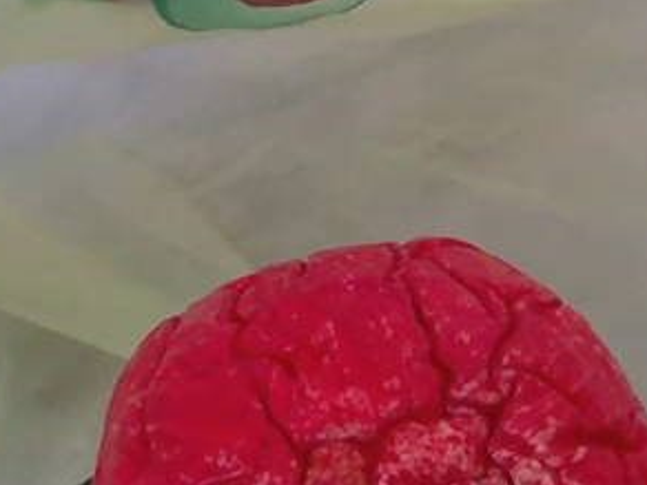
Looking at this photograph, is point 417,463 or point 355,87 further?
point 355,87

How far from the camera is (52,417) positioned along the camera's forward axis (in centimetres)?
17.9

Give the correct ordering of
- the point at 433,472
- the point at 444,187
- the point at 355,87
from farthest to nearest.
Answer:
the point at 355,87
the point at 444,187
the point at 433,472

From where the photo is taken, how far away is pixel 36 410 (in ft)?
0.594

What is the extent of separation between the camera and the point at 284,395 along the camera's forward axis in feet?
0.258

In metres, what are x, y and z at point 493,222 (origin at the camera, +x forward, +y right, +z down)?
(0.184, 0.036, -0.004)

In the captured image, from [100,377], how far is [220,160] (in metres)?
0.063

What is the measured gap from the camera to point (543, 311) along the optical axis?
0.087m

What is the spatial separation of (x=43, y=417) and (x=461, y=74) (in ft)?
0.412

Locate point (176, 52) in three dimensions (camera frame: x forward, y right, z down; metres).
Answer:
(0.251, -0.042, -0.055)

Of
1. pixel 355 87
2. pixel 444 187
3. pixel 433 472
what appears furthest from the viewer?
pixel 355 87

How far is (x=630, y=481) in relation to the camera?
0.076 metres

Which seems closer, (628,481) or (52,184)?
(628,481)

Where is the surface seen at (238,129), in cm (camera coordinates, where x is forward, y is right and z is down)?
(22.2, -2.2, -2.9)

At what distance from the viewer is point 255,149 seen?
0.710 ft

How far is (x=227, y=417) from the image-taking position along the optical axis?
0.078 meters

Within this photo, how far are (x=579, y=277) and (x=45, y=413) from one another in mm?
111

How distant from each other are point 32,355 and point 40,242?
0.111ft

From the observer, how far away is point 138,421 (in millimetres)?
81

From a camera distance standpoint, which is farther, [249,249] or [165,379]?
[249,249]

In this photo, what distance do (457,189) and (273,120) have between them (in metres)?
0.055

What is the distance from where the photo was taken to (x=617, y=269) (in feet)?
0.555
